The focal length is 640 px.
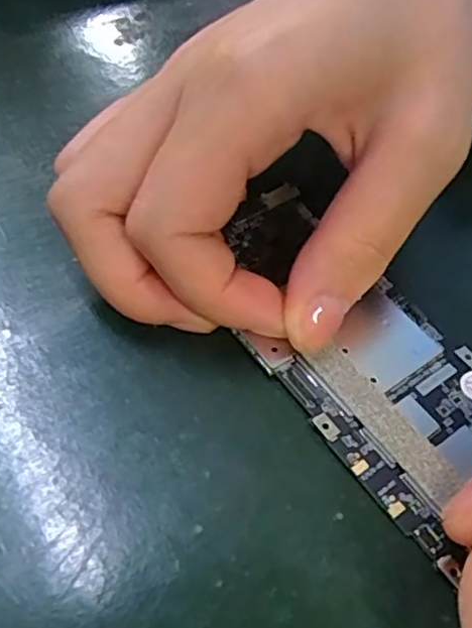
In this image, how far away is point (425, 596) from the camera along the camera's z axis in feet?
0.418

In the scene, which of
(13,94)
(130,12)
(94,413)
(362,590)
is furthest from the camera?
(130,12)

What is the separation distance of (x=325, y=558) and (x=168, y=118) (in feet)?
0.325

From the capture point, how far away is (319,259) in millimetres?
145

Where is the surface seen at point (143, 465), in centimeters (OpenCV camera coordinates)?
(-2.0, 3.3, 14.1)

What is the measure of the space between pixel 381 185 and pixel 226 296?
43 millimetres

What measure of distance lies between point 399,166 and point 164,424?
78mm

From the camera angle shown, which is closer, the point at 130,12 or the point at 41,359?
the point at 41,359

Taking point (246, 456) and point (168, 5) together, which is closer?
point (246, 456)

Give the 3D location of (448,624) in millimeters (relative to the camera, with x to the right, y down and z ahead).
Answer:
(41, 60, 125)

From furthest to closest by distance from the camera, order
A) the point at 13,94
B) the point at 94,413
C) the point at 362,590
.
the point at 13,94 > the point at 94,413 > the point at 362,590

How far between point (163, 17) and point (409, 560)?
33.7cm

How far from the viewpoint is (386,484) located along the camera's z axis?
0.139 metres

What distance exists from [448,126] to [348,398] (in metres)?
0.065

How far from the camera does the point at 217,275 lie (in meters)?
0.143

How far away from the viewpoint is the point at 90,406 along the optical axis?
0.148 m

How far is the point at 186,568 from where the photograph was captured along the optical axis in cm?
12.9

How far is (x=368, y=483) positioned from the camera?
0.457 ft

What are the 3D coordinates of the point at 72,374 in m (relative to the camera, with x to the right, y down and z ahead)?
(-0.039, 0.014, 0.153)

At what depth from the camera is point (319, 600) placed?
0.126 metres

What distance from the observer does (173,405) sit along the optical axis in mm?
150

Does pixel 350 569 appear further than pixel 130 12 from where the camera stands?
No
